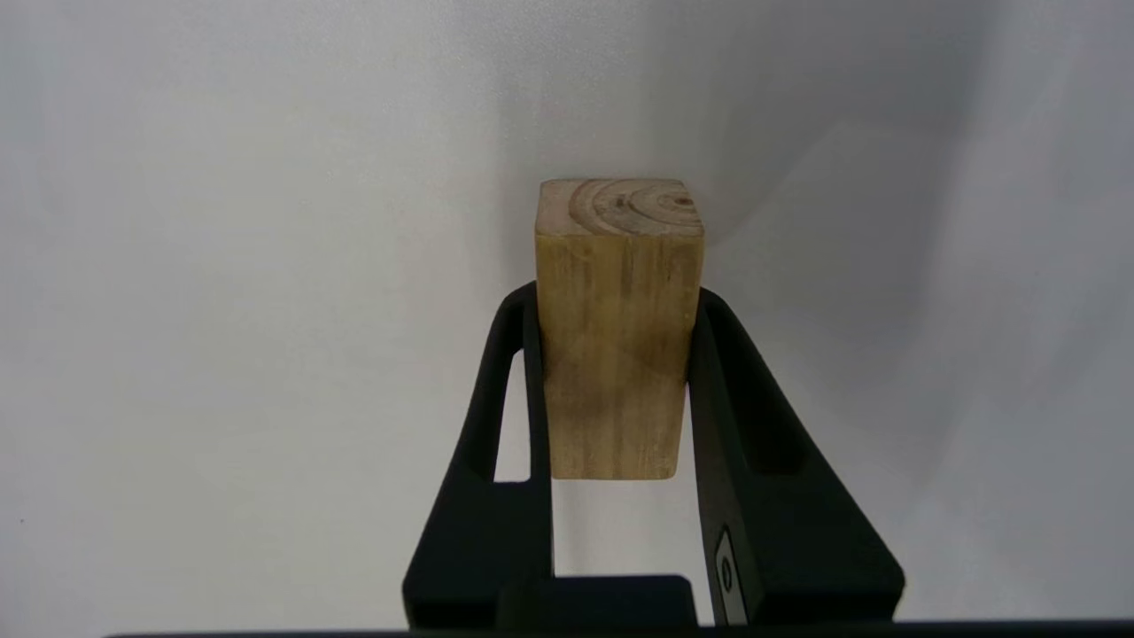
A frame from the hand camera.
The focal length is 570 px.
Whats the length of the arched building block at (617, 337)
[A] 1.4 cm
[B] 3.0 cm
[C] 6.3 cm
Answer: C
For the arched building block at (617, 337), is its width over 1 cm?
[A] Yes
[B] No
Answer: A
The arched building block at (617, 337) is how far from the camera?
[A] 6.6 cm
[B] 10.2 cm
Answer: B
